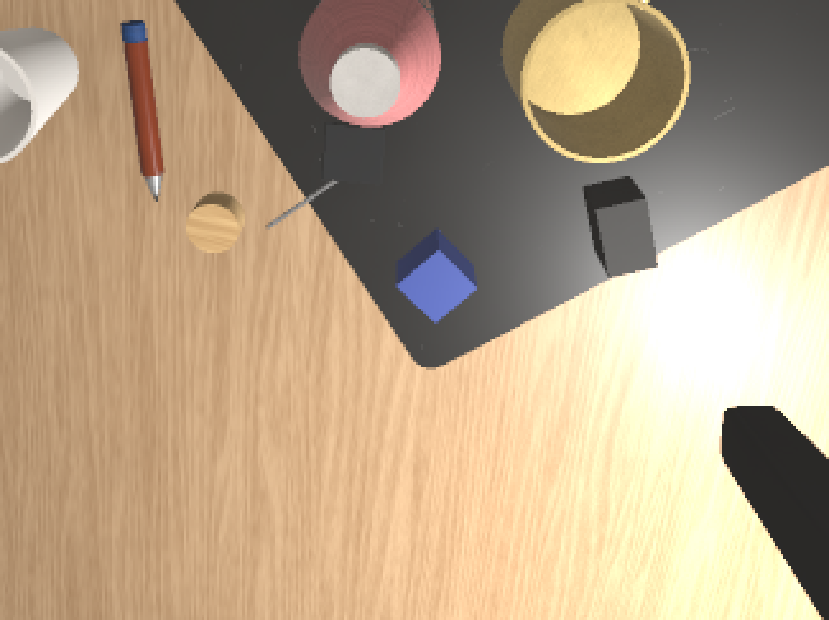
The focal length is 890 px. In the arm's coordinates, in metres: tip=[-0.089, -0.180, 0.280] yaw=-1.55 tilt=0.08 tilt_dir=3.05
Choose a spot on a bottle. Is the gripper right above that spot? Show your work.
Bottle: pixel (366, 29)
Spot straight below the gripper: (377, 29)
Gap right in the image ~ -0.005 m
Gap up in the image ~ 0.000 m
Image right, in the arm's axes = (cos(yaw), sin(yaw)) = (cos(-1.55), sin(-1.55)) = (0.021, -1.000)
Image up, in the arm's axes = (-sin(yaw), cos(yaw)) = (1.000, 0.021)
Move = gap right * image right + gap up * image up = -0.005 * (0.021, -1.000) + 0.000 * (1.000, 0.021) = (0.000, 0.005) m
Goal = tip + move = (-0.089, -0.180) + (0.000, 0.005) = (-0.089, -0.175) m
Distance to move = sqrt(0.000**2 + 0.005**2) = 0.005 m
Lined up (within 0.02 m)? 0.005 < 0.02, so yes
